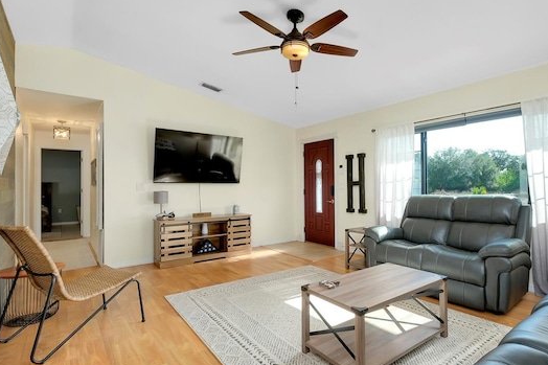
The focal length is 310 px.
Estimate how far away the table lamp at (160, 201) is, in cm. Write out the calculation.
Edges: (161, 190), (161, 215)
Physical span ~ 35.9 cm
Apparent span = 215 - 190 = 25 px
Distance from the camera = focal length * physical span / apparent span = 310 * 35.9 / 25 = 445.2 cm
